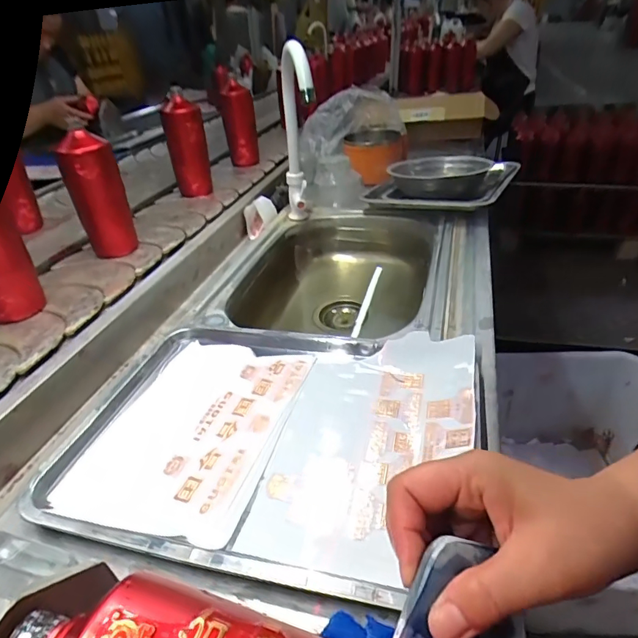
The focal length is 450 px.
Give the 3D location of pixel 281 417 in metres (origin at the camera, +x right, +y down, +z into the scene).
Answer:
(-0.038, 0.100, 0.461)

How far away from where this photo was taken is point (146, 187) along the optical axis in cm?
103.1

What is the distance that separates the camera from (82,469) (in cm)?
42.8

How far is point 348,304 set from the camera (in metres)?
0.76

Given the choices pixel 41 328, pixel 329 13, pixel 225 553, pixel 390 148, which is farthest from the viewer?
pixel 329 13

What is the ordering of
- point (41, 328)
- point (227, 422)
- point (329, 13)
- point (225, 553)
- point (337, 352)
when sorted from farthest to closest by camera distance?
1. point (329, 13)
2. point (41, 328)
3. point (337, 352)
4. point (227, 422)
5. point (225, 553)

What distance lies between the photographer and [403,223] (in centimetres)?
85.7

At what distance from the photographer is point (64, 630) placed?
8.22 inches

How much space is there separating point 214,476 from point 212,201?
2.189 ft

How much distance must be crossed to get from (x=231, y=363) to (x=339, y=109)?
27.33 inches

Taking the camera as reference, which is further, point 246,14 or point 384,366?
point 246,14

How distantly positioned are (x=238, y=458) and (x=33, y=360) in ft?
0.96

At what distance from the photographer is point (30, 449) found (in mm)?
482

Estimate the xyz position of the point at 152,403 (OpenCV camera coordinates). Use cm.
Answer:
(-18.1, 9.2, 49.3)

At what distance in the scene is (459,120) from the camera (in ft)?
3.87

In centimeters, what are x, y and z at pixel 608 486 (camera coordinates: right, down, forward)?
(14.8, 8.5, 23.1)

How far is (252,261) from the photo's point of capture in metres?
0.76

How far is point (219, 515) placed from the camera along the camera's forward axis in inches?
14.59

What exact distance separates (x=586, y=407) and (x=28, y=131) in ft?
6.08

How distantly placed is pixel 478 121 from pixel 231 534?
115.1 centimetres

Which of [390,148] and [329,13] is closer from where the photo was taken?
[390,148]

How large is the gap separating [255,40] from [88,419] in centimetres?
175.8

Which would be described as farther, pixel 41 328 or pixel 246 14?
pixel 246 14
